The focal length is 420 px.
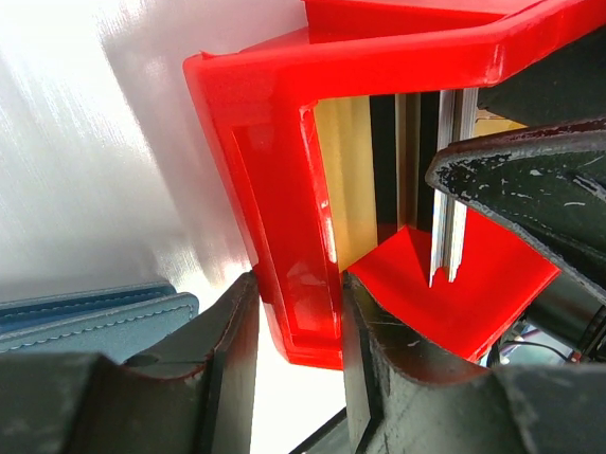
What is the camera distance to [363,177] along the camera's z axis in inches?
5.97

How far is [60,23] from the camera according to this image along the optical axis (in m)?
0.096

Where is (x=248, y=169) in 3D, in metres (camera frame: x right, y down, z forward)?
(-0.014, -0.015, 0.108)

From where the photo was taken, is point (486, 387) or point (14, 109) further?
point (14, 109)

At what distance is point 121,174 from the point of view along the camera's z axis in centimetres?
12.0

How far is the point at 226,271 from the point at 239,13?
9.2 cm

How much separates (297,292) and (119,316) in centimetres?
5.5

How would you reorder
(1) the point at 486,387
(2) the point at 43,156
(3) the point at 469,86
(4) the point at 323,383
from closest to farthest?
(1) the point at 486,387 → (3) the point at 469,86 → (2) the point at 43,156 → (4) the point at 323,383

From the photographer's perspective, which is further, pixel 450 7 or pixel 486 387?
pixel 450 7

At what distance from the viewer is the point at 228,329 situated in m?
0.091

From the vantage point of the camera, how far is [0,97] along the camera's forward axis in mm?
95

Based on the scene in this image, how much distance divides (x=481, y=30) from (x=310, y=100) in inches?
1.41

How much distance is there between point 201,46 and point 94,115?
1.41 inches

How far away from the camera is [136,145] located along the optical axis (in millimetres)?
119

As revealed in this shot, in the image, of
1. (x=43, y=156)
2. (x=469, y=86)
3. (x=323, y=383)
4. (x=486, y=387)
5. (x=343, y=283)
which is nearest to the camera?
(x=486, y=387)

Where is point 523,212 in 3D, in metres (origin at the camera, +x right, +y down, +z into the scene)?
(0.058, -0.004, 0.110)

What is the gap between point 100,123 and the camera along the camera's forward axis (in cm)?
11.1

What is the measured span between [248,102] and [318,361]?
3.73 inches

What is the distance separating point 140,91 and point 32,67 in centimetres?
2.6

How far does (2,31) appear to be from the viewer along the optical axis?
90 millimetres

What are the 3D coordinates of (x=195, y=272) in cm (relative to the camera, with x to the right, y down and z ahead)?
(-4.0, 1.7, 15.4)

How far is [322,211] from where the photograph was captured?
113mm

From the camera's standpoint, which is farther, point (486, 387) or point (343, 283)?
point (343, 283)
